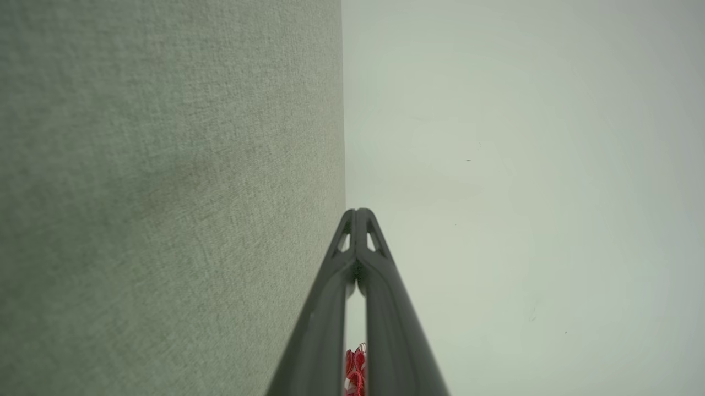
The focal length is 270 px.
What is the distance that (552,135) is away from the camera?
0.448 meters
